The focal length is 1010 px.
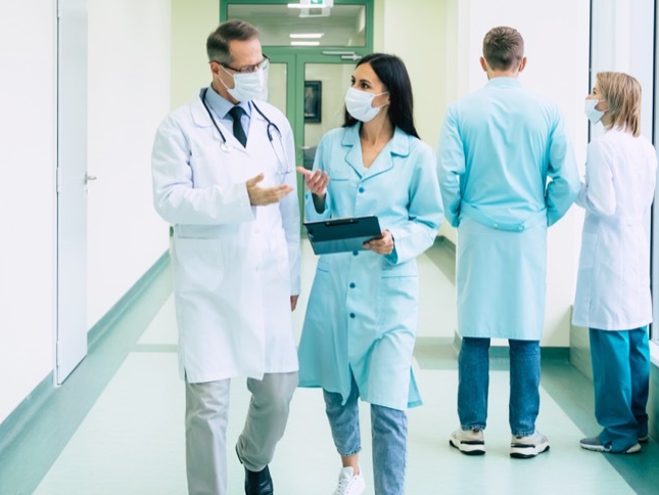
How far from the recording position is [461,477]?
12.1 ft

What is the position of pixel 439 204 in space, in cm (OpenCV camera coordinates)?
(32, -13, 300)

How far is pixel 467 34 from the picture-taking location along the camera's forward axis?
5403mm

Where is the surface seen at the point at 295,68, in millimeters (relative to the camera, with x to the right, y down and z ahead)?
(-404, -2145, 12059)

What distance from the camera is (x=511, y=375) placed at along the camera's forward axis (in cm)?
391

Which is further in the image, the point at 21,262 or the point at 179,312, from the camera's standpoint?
the point at 21,262

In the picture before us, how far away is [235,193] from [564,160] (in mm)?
1577

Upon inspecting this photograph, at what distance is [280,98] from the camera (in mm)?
12132

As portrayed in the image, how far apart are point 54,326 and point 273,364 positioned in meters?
2.19

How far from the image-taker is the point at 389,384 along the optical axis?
288 centimetres

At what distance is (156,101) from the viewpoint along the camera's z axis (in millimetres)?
8902

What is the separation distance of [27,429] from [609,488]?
2293 mm

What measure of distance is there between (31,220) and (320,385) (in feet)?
6.24

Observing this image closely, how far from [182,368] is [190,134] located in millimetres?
669

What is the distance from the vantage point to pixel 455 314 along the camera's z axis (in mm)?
7023

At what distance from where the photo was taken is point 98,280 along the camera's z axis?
5.97m

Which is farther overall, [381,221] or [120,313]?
[120,313]

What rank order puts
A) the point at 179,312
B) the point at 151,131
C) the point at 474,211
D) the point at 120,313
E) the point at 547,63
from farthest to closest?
the point at 151,131 → the point at 120,313 → the point at 547,63 → the point at 474,211 → the point at 179,312

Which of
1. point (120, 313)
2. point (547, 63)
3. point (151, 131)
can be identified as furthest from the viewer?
point (151, 131)

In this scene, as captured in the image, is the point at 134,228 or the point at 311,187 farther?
the point at 134,228

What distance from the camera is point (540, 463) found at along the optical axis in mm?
3847

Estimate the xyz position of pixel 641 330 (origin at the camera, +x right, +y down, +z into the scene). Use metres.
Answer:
(1.19, 0.32, 3.95)

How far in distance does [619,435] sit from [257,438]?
5.07 feet
